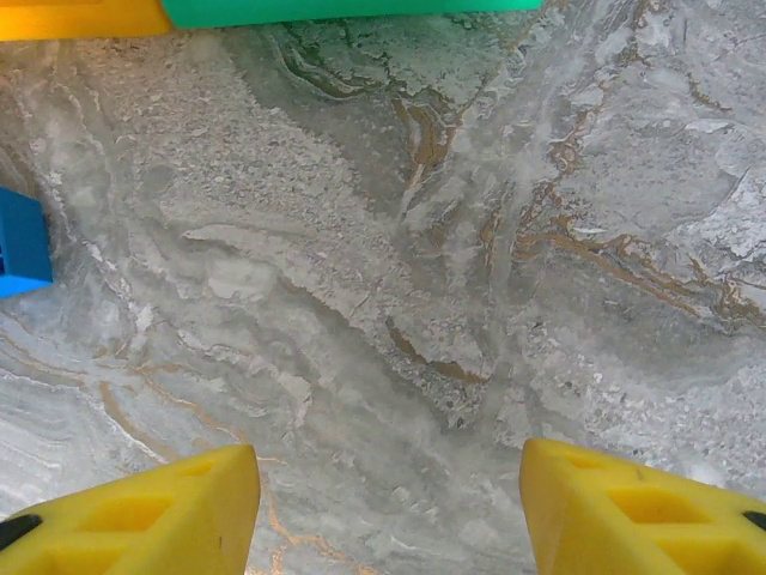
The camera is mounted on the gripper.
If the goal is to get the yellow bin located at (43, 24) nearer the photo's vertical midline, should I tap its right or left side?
Left.
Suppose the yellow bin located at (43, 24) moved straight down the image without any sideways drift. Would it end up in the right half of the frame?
No.
